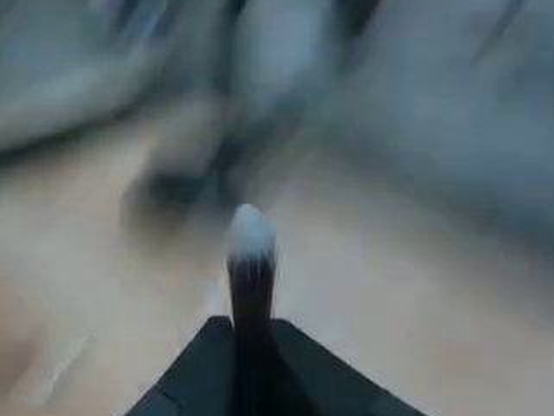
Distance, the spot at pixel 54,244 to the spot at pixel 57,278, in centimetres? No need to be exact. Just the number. 6
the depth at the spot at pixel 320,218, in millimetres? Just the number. 578
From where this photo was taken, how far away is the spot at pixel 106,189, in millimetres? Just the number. 625
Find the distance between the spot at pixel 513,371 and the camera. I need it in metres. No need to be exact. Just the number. 0.42
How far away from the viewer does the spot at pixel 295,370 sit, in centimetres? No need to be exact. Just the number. 8
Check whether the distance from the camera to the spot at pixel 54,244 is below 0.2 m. no
